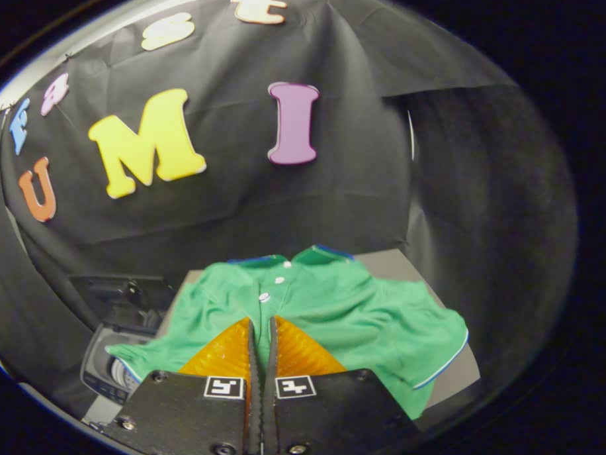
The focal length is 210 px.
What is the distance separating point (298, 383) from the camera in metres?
0.06

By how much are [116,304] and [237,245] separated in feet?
1.48

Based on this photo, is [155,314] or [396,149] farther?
[396,149]

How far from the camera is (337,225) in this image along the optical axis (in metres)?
0.73

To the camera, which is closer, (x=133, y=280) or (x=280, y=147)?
(x=133, y=280)

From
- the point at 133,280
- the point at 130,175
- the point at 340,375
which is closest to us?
the point at 340,375

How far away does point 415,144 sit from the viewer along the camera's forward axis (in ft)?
1.75

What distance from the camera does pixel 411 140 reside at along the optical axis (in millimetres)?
542

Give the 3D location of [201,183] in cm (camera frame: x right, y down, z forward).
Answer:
(-29.6, -15.6, 57.0)

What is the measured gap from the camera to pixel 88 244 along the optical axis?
0.53 metres

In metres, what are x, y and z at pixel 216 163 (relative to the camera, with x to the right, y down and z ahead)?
(-0.242, -0.217, 0.555)

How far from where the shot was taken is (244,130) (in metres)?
0.53

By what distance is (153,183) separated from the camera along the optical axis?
0.52m

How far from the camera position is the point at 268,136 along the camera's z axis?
1.822 feet

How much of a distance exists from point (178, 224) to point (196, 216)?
2.84 inches

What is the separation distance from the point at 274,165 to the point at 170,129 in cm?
34.0

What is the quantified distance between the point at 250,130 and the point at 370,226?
1.701 ft
